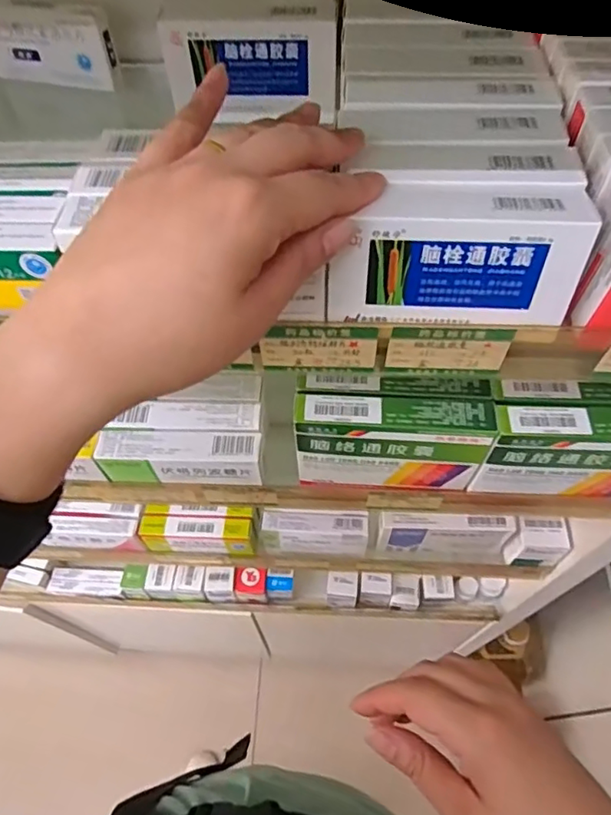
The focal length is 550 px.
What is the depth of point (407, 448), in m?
0.385
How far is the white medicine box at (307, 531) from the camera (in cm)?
58.1
